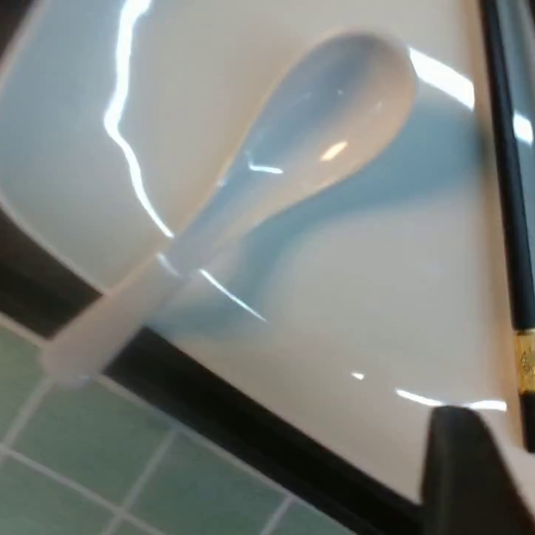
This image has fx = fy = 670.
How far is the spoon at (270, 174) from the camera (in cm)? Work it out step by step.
Real size ≈ 15.4 cm
Endpoints: (63, 383), (401, 44)
Size in pixels = √((401 − 63)² + (383 − 44)²) = 479 px
Depth = focal length × real size ÷ size in pixels = 670 × 15.4 ÷ 479 = 21.5 cm
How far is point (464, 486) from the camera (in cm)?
8.3
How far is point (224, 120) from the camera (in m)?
0.23
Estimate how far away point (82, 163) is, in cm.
23.4
